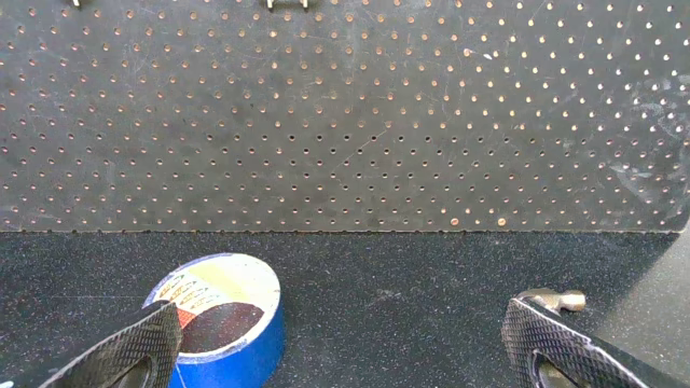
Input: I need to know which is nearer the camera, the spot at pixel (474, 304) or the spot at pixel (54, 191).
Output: spot at pixel (474, 304)
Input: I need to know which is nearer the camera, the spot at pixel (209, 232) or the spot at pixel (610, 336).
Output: spot at pixel (610, 336)
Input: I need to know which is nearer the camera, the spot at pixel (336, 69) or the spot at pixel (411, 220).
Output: spot at pixel (336, 69)
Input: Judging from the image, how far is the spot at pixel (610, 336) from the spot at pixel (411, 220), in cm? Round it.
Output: 19
